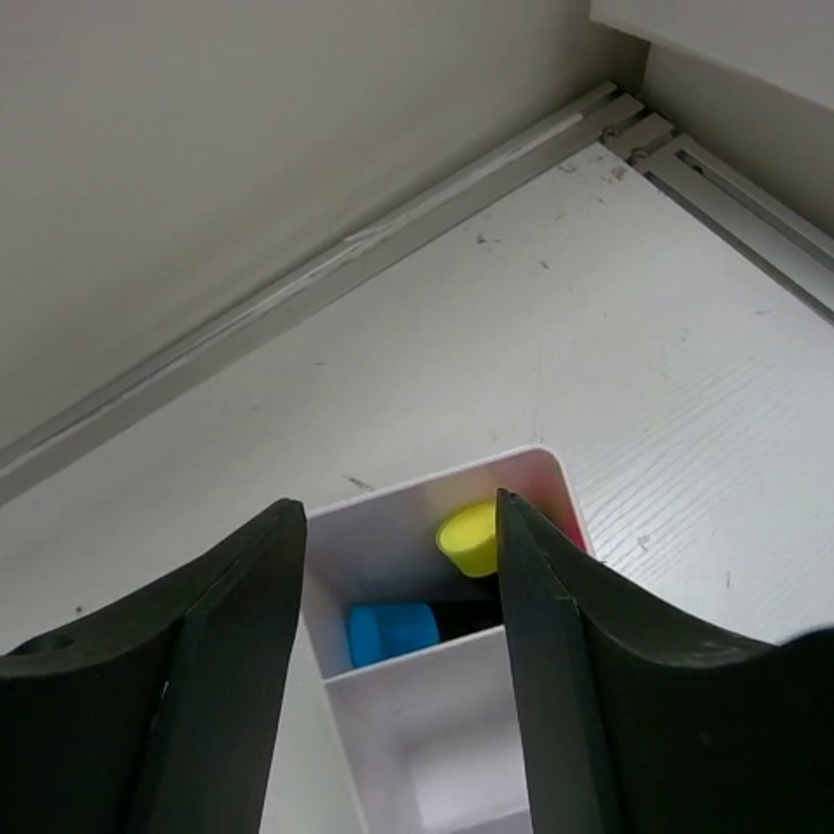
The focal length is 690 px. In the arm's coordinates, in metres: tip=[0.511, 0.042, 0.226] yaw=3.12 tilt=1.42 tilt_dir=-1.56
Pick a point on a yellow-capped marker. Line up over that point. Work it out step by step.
Yellow-capped marker: at (468, 534)
Spot straight below the gripper: (489, 680)
Offset right in the image ~ 0.004 m
Offset up in the image ~ 0.028 m
Image right, in the arm's axes = (cos(yaw), sin(yaw)) = (cos(3.12), sin(3.12)) = (-1.000, 0.022)
Image up, in the arm's axes = (-sin(yaw), cos(yaw)) = (-0.022, -1.000)
Move = offset right * image right + offset up * image up = 0.004 * (-1.000, 0.022) + 0.028 * (-0.022, -1.000) = (-0.005, -0.028) m
Goal = tip + move = (0.511, 0.042) + (-0.005, -0.028) = (0.506, 0.014) m
Length of the move = sqrt((-0.005)**2 + (-0.028)**2) = 0.028 m
Lined up already (within 0.02 m)? 0.028 >= 0.02, so no
